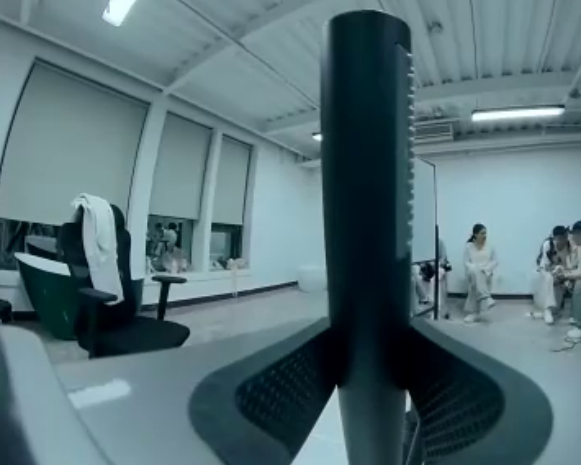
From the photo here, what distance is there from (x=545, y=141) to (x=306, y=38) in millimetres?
3649

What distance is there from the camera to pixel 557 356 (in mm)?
1162

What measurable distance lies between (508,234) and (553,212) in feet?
2.75

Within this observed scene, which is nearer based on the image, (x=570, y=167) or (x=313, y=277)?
(x=570, y=167)

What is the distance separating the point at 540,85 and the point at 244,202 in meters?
4.75

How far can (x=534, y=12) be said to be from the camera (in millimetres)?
867

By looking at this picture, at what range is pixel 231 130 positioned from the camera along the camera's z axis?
4123 mm

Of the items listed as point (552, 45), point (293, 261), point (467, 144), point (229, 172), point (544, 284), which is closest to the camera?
point (552, 45)

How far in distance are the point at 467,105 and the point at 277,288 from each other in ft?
14.95

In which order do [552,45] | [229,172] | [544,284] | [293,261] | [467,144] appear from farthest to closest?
[293,261], [229,172], [467,144], [544,284], [552,45]

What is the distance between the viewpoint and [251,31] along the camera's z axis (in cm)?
186.6

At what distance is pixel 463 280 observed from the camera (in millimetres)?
3317

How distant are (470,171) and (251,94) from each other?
363.9cm

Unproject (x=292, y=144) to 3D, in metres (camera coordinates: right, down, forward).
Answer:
(-0.022, -1.726, 4.843)

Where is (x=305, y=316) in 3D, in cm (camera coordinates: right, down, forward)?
(16.1, 112.3, 332.4)

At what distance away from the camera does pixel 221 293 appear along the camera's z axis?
13.538 ft

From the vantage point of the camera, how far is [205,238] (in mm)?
3875

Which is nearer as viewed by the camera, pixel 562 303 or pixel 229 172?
pixel 562 303

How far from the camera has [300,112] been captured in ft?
12.09

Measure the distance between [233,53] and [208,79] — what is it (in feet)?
3.23

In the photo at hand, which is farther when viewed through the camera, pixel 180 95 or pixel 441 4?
pixel 180 95

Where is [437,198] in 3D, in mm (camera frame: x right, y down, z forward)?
(2425, -537, 3606)

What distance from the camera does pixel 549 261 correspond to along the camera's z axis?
6.277ft
